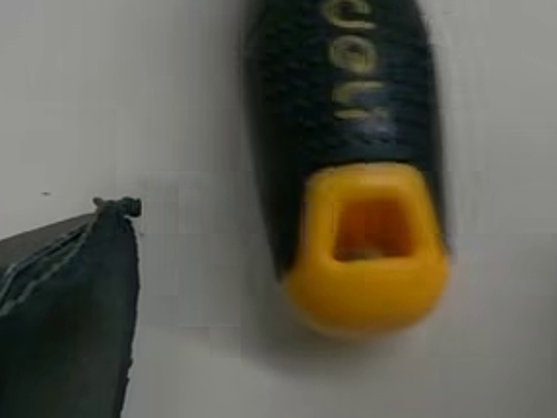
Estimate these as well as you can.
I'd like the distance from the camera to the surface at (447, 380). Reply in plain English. I'd say 9.7 cm.
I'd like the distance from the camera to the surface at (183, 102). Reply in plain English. I'd say 10.7 cm.
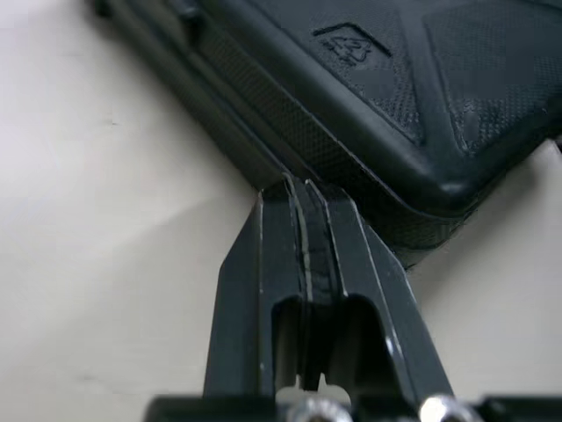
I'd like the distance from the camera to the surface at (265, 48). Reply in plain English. I'd say 9.8 cm.
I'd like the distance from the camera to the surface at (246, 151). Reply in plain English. I'd say 12.2 cm.
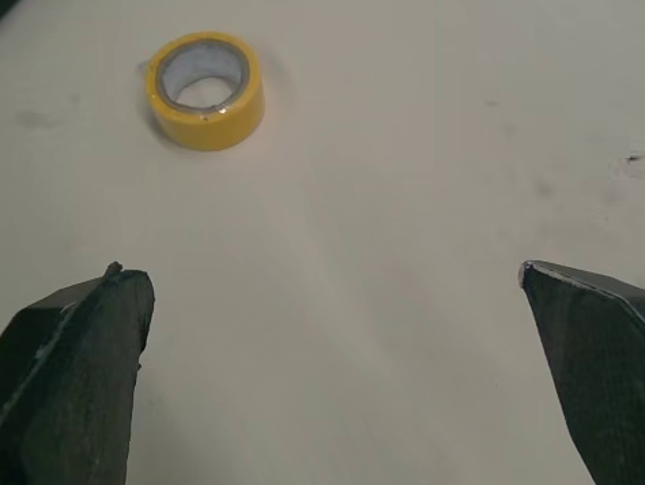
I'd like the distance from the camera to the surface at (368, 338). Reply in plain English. I'd say 16.8 cm.
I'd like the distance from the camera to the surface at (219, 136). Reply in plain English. I'd say 19.8 cm.
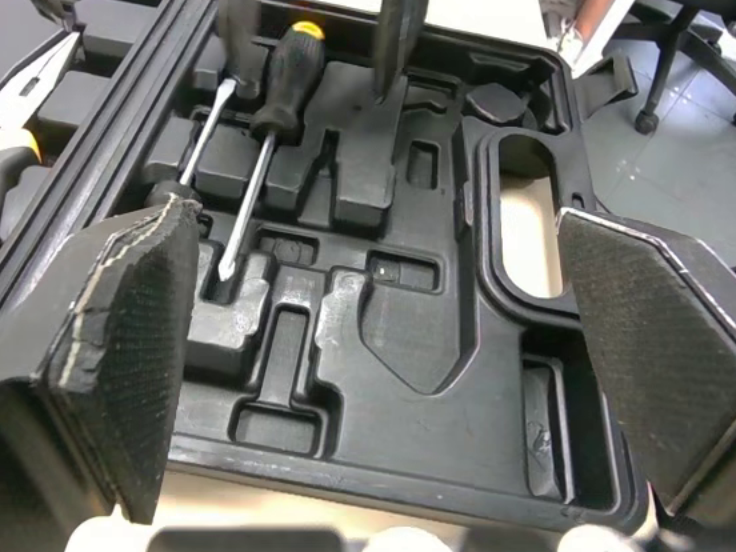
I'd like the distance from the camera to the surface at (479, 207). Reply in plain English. I'd say 21.4 cm.
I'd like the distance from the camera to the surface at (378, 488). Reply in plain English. I'd say 14.1 cm.
